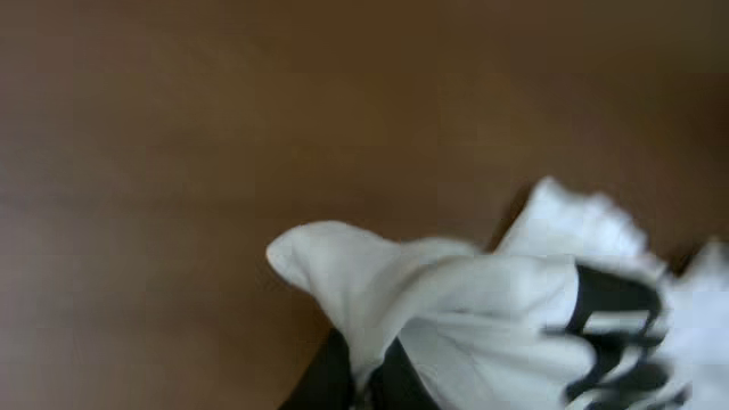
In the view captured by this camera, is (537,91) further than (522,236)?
Yes

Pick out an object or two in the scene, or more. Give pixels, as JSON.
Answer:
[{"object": "white fabric", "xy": [456, 308]}]

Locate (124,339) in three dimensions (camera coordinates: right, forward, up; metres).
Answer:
(-0.093, 0.141, -0.052)

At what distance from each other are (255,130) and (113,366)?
0.120m

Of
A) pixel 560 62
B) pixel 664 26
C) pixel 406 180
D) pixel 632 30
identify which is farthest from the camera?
pixel 664 26

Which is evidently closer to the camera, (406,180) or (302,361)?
(302,361)

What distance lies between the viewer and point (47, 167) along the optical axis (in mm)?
150

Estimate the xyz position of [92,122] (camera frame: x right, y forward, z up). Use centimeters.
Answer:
(-12.1, 16.3, 3.7)

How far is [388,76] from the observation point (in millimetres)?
241

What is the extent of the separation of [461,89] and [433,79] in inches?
0.93

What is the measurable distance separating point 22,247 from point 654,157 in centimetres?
44.5

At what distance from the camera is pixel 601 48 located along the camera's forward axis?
36.5 centimetres

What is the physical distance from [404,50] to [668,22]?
0.402 metres

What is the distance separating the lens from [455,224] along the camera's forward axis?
221 mm

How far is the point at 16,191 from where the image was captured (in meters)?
0.144

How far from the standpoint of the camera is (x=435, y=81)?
256 millimetres

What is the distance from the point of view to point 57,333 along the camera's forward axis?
0.440 ft

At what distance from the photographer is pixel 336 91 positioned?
0.220m
